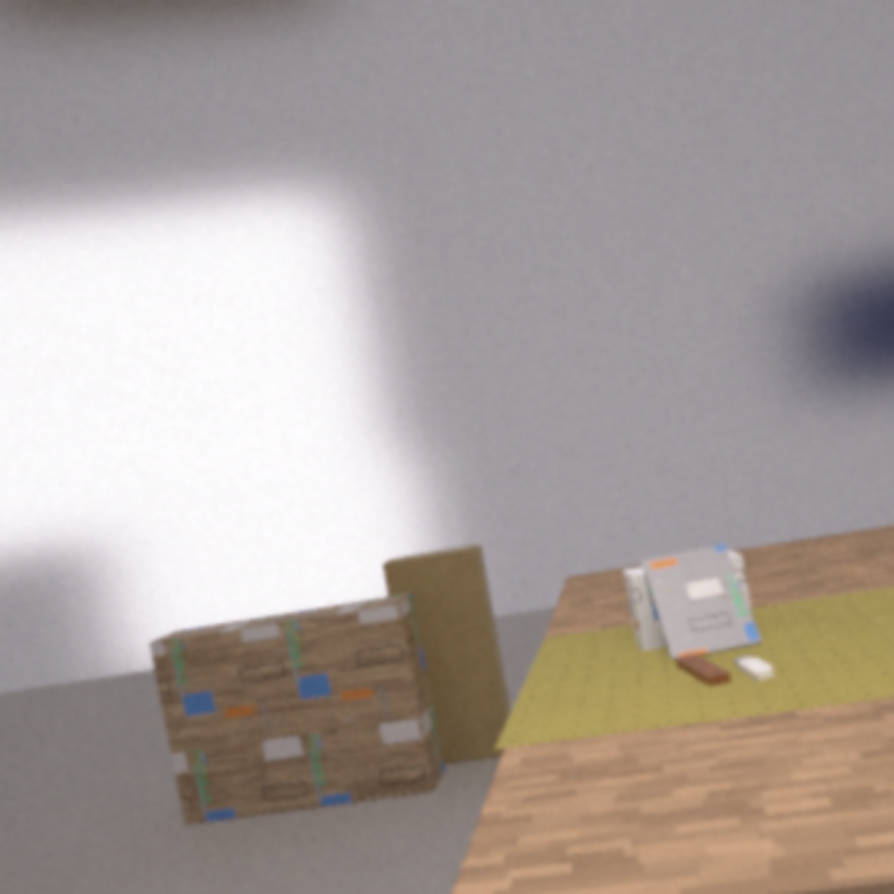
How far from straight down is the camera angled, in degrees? 90 degrees.
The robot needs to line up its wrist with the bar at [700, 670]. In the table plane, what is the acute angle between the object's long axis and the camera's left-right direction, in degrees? 84 degrees.
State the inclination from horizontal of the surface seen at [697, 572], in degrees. 50 degrees.
